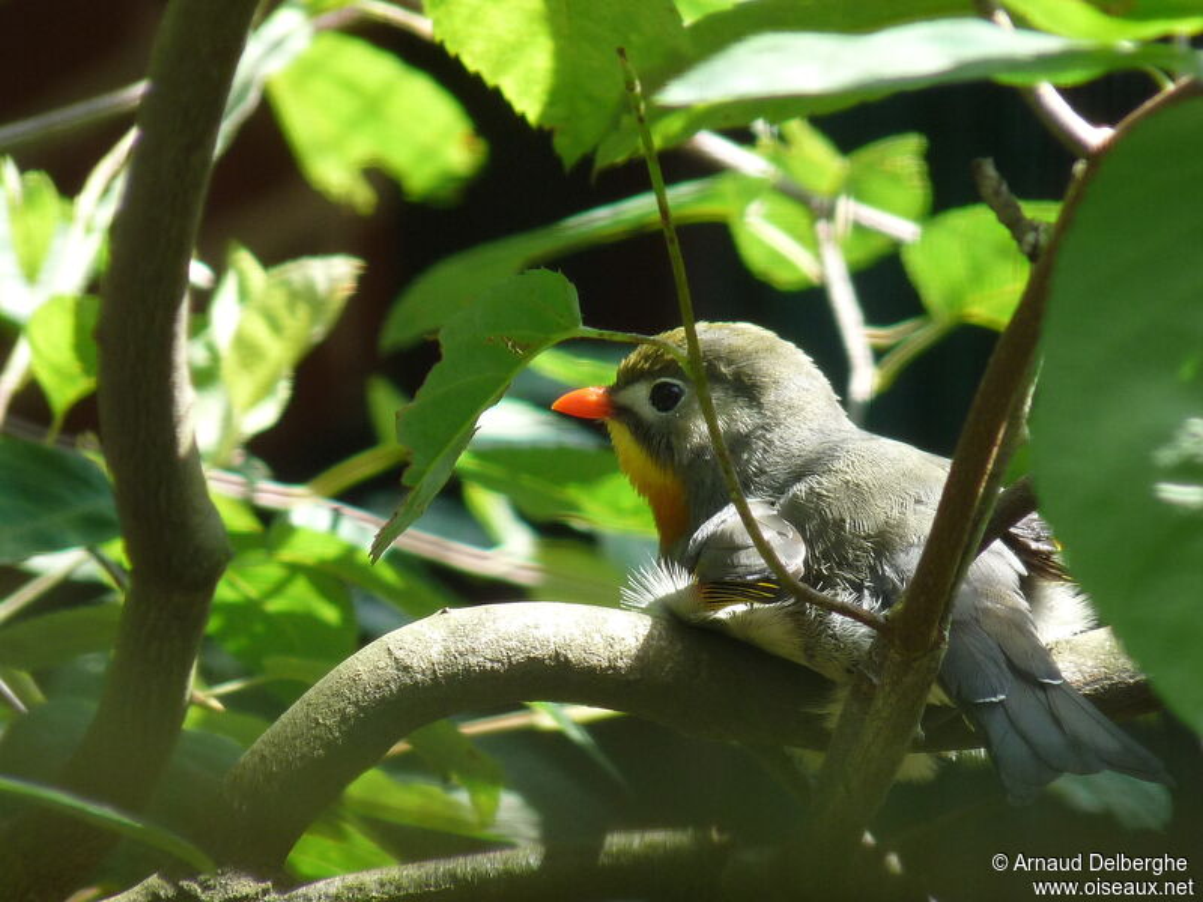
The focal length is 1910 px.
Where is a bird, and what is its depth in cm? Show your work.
Pixel: (841, 543)
Edges: (615, 376), (1166, 782)
Span in the image = √((1166 - 615)² + (782 - 376)²) = 684 px
True span ≈ 12.8 cm
Distance from the camera = focal length × true span / span in the image = 1910 × 12.8 / 684 = 35.7 cm
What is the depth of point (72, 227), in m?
0.36
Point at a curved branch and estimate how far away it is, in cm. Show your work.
Pixel: (527, 671)
Edges: (233, 768), (1113, 648)
Span in the image = √((1113 - 233)² + (768 - 648)²) = 888 px
True span ≈ 13.0 cm
Distance from the camera = focal length × true span / span in the image = 1910 × 13.0 / 888 = 28.0 cm
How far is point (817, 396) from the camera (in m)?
0.45
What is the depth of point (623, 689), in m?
0.29
